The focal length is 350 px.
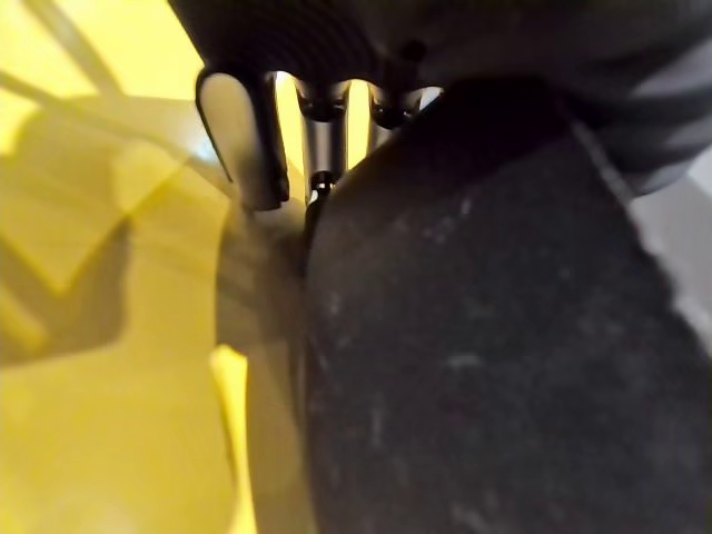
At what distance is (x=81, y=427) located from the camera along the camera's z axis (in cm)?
6.4

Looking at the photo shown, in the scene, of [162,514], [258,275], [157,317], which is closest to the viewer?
[162,514]

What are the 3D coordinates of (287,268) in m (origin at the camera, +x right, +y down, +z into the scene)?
(-0.024, -0.006, 0.111)

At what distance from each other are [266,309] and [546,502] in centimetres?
8.3

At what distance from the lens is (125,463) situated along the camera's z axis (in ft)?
0.208

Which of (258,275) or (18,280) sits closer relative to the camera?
(18,280)

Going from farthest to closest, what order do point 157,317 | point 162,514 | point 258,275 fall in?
1. point 258,275
2. point 157,317
3. point 162,514

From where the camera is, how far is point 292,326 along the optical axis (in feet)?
0.352

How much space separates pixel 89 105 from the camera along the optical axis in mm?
106

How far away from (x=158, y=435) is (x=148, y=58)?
0.112 meters

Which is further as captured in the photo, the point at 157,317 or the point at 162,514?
the point at 157,317

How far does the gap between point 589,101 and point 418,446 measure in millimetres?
48

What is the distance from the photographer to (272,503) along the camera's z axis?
0.227 ft

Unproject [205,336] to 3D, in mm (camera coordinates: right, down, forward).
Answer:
(-38, 12, 83)

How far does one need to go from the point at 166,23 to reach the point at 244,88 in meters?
0.079

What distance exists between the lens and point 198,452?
0.229 ft

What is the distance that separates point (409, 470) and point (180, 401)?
2.12 inches

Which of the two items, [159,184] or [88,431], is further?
[159,184]

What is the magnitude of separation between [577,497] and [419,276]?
30 mm

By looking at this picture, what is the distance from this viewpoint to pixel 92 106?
0.106 m

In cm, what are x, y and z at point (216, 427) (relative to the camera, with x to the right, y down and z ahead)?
(-3.1, 3.0, 7.4)

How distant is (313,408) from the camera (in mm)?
54

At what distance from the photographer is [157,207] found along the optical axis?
0.341ft
